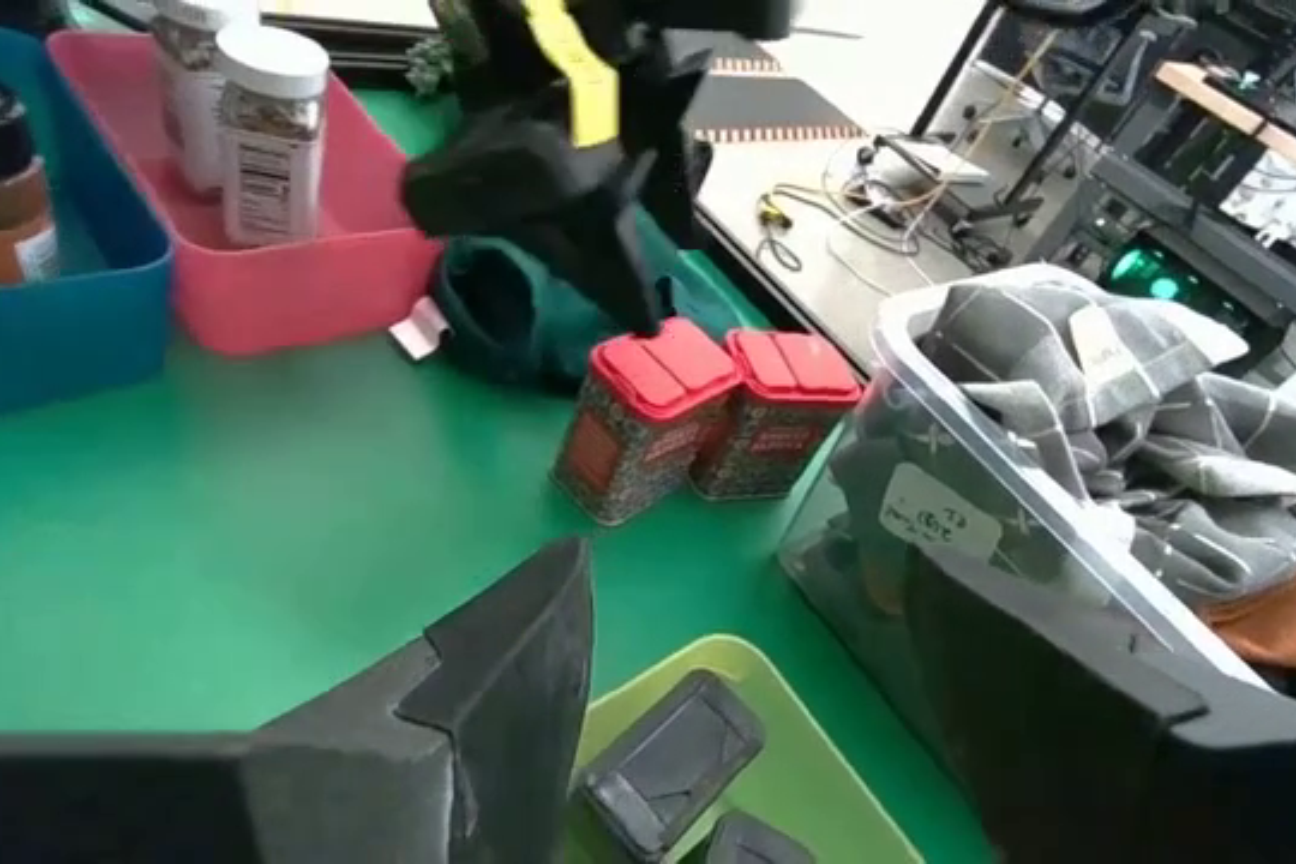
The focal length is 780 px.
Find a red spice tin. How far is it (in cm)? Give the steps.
Pixel: (661, 382)
Opposite edges: (586, 508), (690, 322)
Apparent size = √((690 − 586)² + (508 − 322)²) = 213 px
True size ≈ 10.1 cm
Depth = focal length × true size / apparent size = 780 × 10.1 / 213 = 37.0 cm
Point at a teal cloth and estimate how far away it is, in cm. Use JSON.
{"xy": [526, 327], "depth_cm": 38.5}
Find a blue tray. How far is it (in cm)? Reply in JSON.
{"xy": [15, 346], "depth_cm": 29.0}
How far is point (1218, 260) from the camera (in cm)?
234.7
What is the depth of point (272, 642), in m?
0.29
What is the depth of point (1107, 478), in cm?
30.2
